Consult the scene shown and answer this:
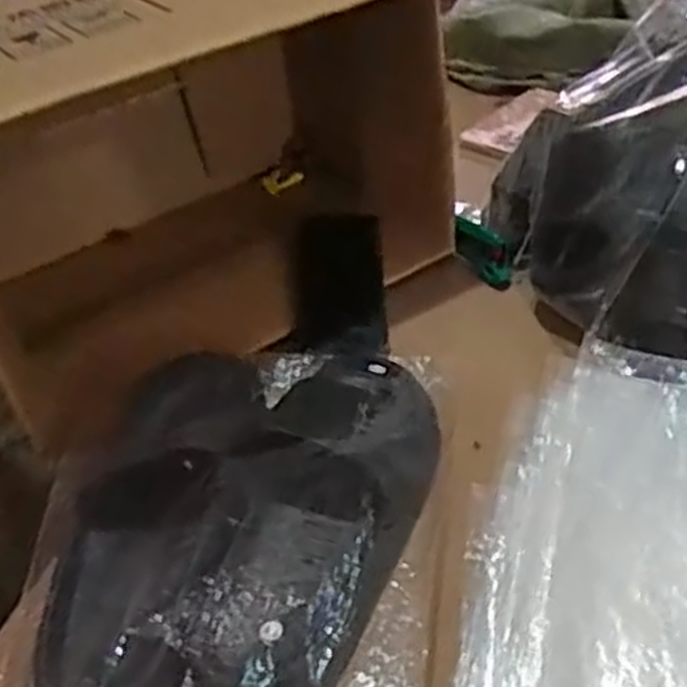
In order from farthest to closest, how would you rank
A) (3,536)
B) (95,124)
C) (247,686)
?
(95,124) > (3,536) > (247,686)

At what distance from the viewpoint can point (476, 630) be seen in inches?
20.10

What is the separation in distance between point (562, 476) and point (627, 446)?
57mm

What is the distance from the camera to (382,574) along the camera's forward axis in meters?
0.554

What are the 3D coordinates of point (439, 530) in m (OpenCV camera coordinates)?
(0.066, 0.128, 0.584)

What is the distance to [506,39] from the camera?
1153 mm

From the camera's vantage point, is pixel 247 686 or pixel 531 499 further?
pixel 531 499

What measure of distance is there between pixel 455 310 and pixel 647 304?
17.9 cm

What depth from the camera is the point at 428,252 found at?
2.690ft

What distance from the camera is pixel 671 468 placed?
1.903 feet

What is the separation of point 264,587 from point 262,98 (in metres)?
0.652

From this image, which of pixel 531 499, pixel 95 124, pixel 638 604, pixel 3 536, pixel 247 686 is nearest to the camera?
pixel 247 686

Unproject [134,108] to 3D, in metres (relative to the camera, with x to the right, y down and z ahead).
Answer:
(-0.196, -0.221, 0.886)

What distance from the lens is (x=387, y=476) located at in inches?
22.46

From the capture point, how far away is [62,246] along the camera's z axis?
2.954 feet

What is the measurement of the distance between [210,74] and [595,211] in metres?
0.440

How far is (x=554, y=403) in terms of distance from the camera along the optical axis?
624mm

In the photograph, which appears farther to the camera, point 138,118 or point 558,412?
point 138,118

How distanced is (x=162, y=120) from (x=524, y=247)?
0.388 metres

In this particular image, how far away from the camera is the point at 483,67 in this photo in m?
1.147

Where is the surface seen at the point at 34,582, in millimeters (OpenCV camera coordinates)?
(-197, 154, 569)

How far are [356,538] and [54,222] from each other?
1.641ft
